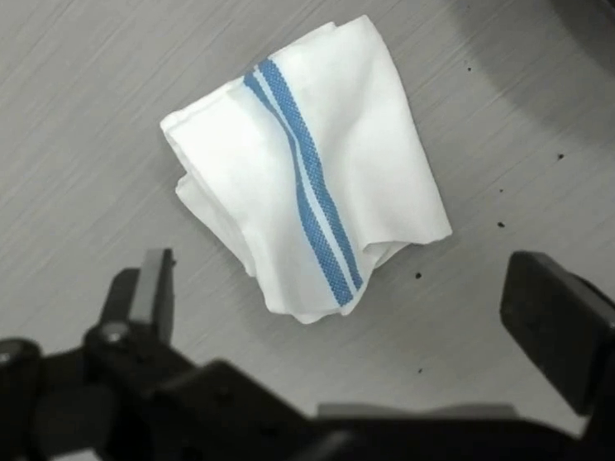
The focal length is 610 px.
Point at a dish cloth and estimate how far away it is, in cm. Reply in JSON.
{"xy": [307, 187], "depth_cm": 32.5}
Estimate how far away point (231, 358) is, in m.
0.465
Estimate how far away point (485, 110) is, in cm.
37.7
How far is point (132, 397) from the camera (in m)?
0.102
